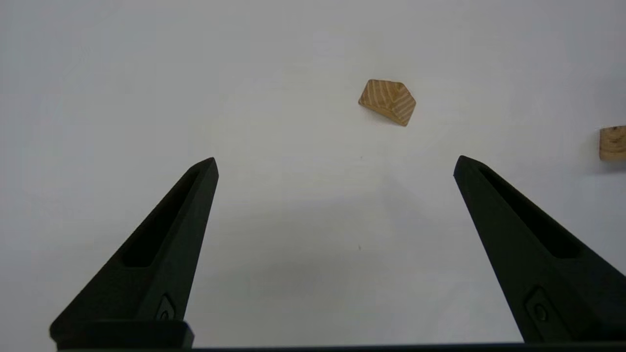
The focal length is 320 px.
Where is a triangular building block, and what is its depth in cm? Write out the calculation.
Position in the image: (388, 102)
Endpoints: (365, 86), (413, 110)
Size in the image = √((413 - 365)² + (110 - 86)²) = 54 px
Real size ≈ 4.8 cm
Depth = focal length · real size / size in the image = 320 · 4.8 / 54 = 28.4 cm
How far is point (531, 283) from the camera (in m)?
0.081
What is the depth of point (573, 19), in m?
0.296
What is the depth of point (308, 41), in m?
0.278
